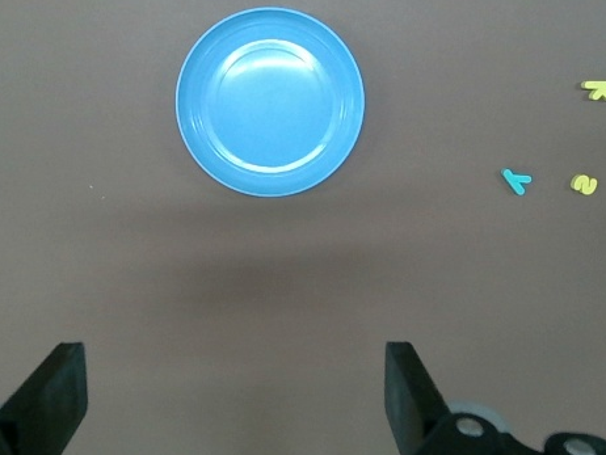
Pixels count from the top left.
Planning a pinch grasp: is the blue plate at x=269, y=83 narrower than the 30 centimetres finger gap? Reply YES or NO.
YES
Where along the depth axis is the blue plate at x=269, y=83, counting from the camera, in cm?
roughly 54.6 centimetres
